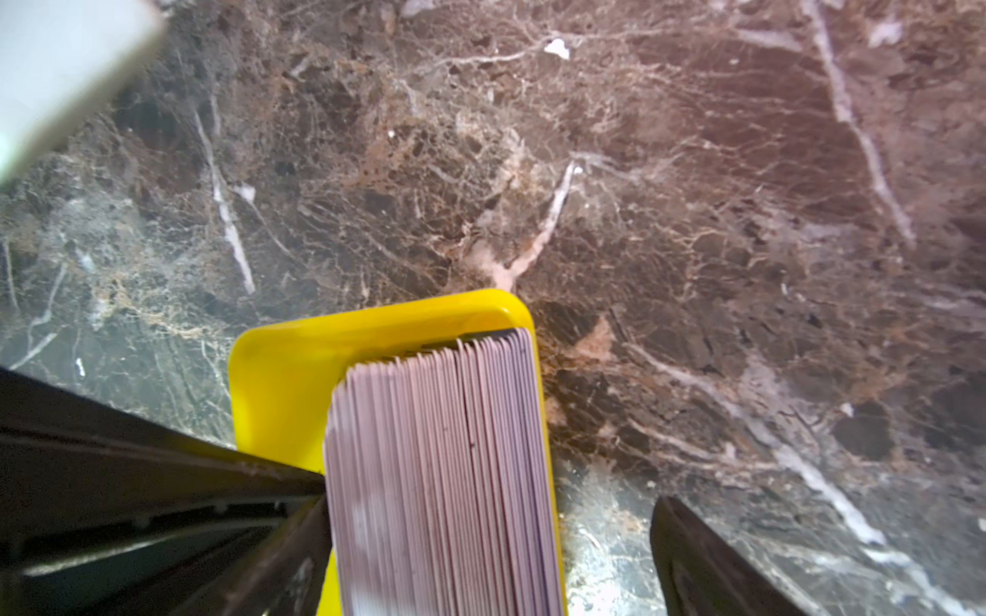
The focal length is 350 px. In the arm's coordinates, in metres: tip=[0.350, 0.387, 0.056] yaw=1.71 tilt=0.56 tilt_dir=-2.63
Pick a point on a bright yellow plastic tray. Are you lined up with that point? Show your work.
Bright yellow plastic tray: at (289, 360)
Where the gripper would land: (486, 517)
Gap right in the picture ~ -0.066 m
Gap up in the picture ~ 0.039 m
Picture right, in the arm's axes = (cos(yaw), sin(yaw)) = (cos(1.71), sin(1.71)) = (-0.139, 0.990)
Picture up, in the arm's axes = (-sin(yaw), cos(yaw)) = (-0.990, -0.139)
Move = gap right * picture right + gap up * picture up = -0.066 * (-0.139, 0.990) + 0.039 * (-0.990, -0.139) = (-0.029, -0.071) m
Goal = tip + move = (0.350, 0.387) + (-0.029, -0.071) = (0.321, 0.316) m
Distance to move = sqrt((-0.029)**2 + (-0.071)**2) = 0.077 m
Lined up (within 0.02 m)? 0.077 >= 0.02, so no
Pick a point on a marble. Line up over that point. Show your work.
Marble: at (717, 185)
Where the gripper would land: (486, 517)
Gap right in the picture ~ 0.073 m
Gap up in the picture ~ 0.094 m
Picture right, in the arm's axes = (cos(yaw), sin(yaw)) = (cos(1.71), sin(1.71)) = (-0.139, 0.990)
Picture up, in the arm's axes = (-sin(yaw), cos(yaw)) = (-0.990, -0.139)
Move = gap right * picture right + gap up * picture up = 0.073 * (-0.139, 0.990) + 0.094 * (-0.990, -0.139) = (-0.103, 0.059) m
Goal = tip + move = (0.350, 0.387) + (-0.103, 0.059) = (0.247, 0.446) m
Distance to move = sqrt((-0.103)**2 + 0.059**2) = 0.119 m
Already lined up (within 0.02 m)? 0.119 >= 0.02, so no
